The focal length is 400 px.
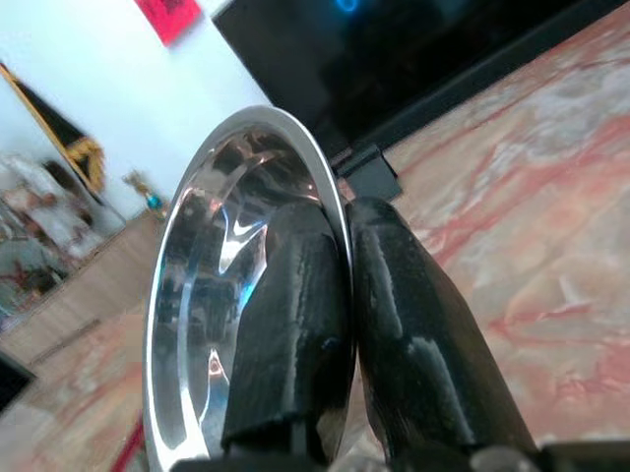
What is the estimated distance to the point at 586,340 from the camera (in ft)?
0.753

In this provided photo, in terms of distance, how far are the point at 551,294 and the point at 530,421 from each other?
0.094m

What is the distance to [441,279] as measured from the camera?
0.068 metres

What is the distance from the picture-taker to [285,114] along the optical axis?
11.9 cm

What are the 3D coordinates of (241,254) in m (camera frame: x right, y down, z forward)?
(-0.033, 0.011, 0.185)

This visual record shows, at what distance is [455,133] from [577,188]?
0.313 m

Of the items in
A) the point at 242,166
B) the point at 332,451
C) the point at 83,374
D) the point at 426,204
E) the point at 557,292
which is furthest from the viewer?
the point at 83,374

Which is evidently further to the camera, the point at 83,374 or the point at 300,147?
the point at 83,374

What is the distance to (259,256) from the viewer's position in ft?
0.591

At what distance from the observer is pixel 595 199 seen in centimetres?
31.5

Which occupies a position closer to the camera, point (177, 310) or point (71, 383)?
point (177, 310)

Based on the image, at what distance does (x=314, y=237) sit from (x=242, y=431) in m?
0.035

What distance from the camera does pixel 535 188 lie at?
1.242ft

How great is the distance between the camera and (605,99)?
419mm

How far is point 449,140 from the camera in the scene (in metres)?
0.621

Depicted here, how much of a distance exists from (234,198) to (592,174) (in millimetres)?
327

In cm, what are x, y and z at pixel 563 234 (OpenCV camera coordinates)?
(19.9, 0.2, 30.7)

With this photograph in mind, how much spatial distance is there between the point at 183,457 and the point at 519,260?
0.279 metres

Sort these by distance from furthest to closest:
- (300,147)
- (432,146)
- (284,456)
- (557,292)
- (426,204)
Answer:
(432,146) > (426,204) > (557,292) > (300,147) > (284,456)

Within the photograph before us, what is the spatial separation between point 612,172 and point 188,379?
1.187ft

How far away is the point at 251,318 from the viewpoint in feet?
0.218

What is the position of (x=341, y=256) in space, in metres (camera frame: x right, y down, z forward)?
(0.006, 0.005, 0.079)

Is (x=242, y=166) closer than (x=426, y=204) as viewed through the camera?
Yes
